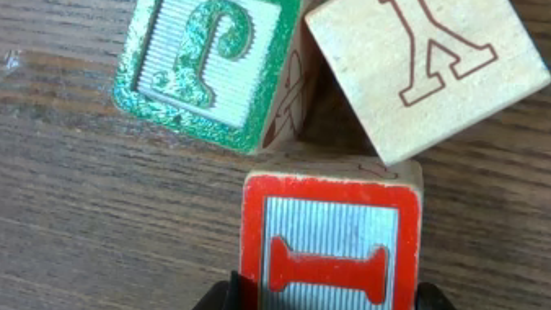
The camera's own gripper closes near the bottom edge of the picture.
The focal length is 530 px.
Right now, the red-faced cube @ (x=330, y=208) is 0.8 in from the gripper tips.
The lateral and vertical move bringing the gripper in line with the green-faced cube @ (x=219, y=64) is 0.7 in left and 1.6 in up.
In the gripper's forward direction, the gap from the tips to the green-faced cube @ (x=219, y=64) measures 0.6 in.
